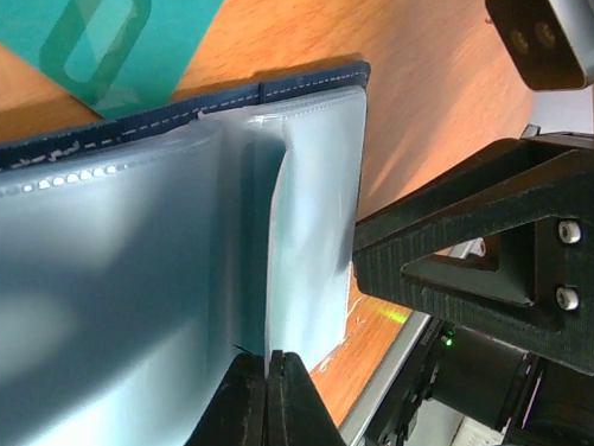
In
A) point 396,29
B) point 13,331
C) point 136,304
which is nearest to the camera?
point 13,331

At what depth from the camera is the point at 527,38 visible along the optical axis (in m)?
0.17

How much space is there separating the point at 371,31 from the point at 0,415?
14.6 cm

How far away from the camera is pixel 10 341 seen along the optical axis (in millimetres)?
70

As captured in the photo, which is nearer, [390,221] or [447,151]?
[390,221]

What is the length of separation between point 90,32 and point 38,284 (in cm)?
4.2

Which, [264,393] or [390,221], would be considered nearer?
[264,393]

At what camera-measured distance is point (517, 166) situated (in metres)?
0.18

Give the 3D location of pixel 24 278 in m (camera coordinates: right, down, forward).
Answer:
(-0.042, 0.009, 0.069)

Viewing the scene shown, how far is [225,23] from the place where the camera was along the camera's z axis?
0.10m

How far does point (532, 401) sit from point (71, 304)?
338 mm

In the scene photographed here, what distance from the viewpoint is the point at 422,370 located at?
1.172 ft

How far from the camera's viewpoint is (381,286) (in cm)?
15.9

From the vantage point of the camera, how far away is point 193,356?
110 mm

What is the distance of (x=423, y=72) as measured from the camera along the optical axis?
20.6cm

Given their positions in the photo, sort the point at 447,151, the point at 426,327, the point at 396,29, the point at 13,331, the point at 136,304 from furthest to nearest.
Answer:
the point at 426,327, the point at 447,151, the point at 396,29, the point at 136,304, the point at 13,331

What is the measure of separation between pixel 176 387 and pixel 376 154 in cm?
12.2

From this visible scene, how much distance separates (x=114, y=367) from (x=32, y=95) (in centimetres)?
5.3

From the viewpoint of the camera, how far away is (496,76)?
31.7 cm

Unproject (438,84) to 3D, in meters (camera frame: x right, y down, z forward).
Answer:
(0.067, -0.066, 0.226)

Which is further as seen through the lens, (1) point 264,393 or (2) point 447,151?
(2) point 447,151

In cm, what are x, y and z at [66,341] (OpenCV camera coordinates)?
(-4.0, 2.1, 7.9)

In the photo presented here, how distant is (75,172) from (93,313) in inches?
1.05
